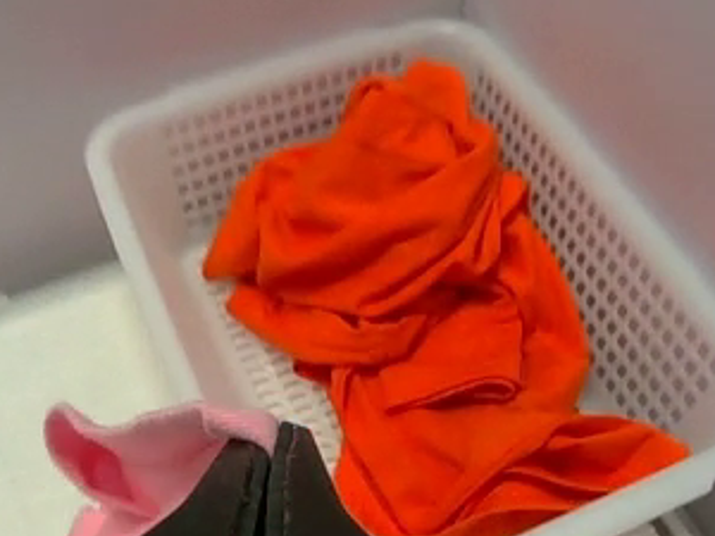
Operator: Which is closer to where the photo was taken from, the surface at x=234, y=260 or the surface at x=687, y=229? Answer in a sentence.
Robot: In this photo, of the surface at x=234, y=260 and the surface at x=687, y=229, the one closer to the camera is the surface at x=687, y=229.
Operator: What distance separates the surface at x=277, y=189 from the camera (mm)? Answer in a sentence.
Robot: Along the camera's viewing axis, the surface at x=277, y=189 is 583 mm out.
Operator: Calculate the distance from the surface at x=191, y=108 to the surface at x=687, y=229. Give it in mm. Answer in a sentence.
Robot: The distance separating the surface at x=191, y=108 and the surface at x=687, y=229 is roughly 289 mm.
